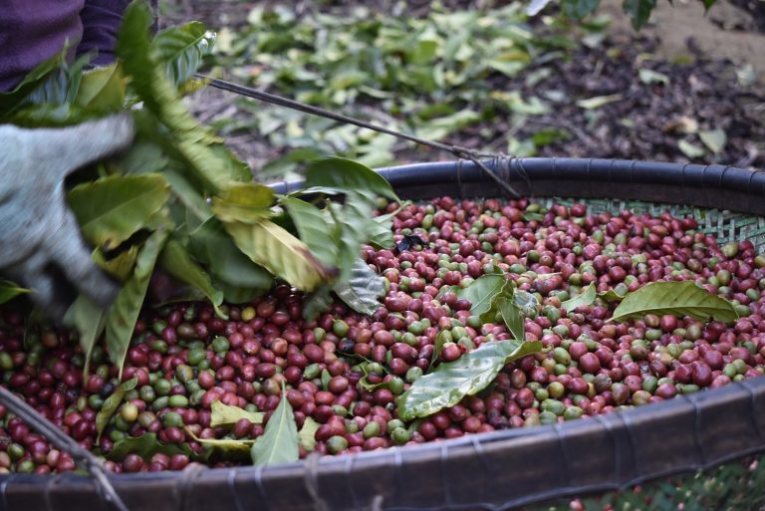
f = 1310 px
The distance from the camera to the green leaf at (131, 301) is 0.912 m.
